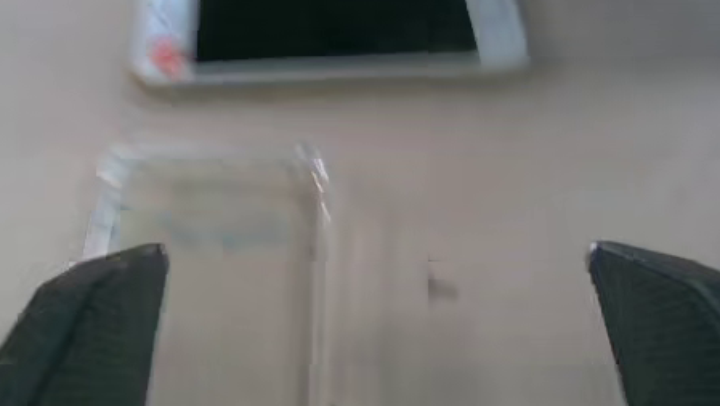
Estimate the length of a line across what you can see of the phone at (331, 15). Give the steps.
Actual span ≈ 12.1 cm
Edges: (135, 22), (518, 10)
Span in the image = √((518 - 135)² + (22 - 10)²) = 383 px
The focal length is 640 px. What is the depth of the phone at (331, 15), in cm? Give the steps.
Depth = focal length · actual span / span in the image = 640 · 12.1 / 383 = 20.2 cm
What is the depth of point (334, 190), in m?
0.172
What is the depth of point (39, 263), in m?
0.161
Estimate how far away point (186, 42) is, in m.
0.196
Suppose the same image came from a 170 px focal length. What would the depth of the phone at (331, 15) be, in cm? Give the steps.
Depth = focal length · actual span / span in the image = 170 · 12.1 / 383 = 5.4 cm
